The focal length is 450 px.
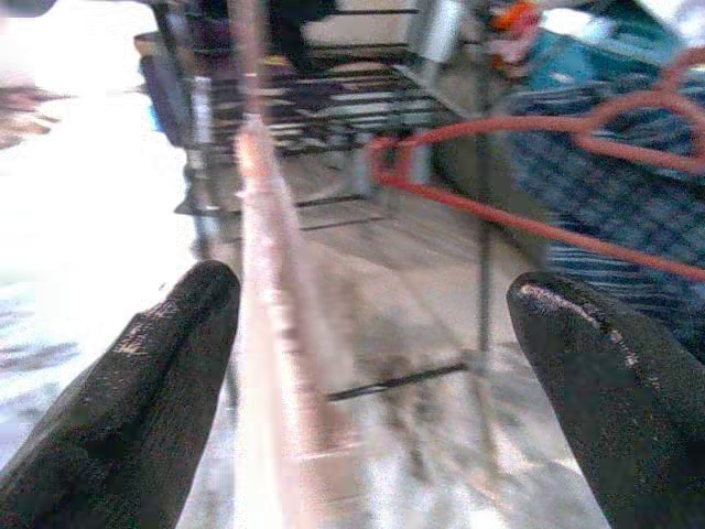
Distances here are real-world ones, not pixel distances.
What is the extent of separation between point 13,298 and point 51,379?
29.9cm

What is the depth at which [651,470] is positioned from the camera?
63mm

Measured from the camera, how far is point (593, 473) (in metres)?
0.075

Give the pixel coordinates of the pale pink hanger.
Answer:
(274, 364)

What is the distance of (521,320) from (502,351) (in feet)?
3.284

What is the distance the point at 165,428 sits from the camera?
6.4 cm

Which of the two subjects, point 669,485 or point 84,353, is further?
point 84,353

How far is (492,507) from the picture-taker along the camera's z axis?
2.581ft

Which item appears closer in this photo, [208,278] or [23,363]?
[208,278]

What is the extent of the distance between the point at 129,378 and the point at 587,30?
120.8 cm

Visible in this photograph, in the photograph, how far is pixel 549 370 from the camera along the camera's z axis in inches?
3.49

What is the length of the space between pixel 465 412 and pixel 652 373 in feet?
2.994

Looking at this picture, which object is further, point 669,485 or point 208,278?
point 208,278

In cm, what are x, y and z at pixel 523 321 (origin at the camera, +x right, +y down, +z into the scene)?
(3.7, 1.2, 9.7)

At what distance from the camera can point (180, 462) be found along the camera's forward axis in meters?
0.069

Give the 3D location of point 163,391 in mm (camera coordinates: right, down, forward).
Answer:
(-27, 18, 63)

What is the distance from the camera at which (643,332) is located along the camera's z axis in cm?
7.0

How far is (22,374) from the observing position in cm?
91.3
